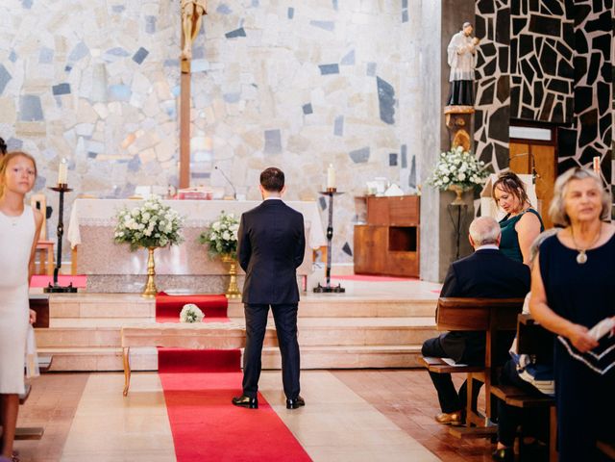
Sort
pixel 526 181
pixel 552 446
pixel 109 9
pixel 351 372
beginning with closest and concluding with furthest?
pixel 552 446 → pixel 351 372 → pixel 526 181 → pixel 109 9

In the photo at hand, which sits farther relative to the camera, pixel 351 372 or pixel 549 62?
pixel 549 62

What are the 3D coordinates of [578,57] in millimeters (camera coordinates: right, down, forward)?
(4311, -2755, 12750)

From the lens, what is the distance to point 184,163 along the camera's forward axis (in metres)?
11.9

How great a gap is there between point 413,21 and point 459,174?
12.1ft

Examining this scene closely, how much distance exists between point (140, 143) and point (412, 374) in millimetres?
6677

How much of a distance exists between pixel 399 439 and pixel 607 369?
190 centimetres

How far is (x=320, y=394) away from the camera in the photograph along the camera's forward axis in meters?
6.29

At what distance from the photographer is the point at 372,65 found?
43.1 ft

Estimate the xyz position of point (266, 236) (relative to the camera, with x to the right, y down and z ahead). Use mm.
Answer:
(-288, 37, 5656)

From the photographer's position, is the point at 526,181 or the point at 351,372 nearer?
the point at 351,372

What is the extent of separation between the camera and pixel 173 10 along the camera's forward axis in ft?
40.4

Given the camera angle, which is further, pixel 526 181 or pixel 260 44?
pixel 260 44

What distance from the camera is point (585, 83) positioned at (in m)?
12.7

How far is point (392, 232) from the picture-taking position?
12102mm

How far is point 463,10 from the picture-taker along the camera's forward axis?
11.1m

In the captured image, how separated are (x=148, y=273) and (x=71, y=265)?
3.26 meters

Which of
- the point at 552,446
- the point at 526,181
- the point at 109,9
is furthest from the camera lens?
the point at 109,9

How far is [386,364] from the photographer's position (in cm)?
747

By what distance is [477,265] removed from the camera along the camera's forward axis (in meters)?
4.94

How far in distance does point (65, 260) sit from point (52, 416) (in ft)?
22.7

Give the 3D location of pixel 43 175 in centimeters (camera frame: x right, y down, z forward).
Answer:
(-391, -82, 1191)

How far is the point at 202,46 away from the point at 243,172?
2046 mm
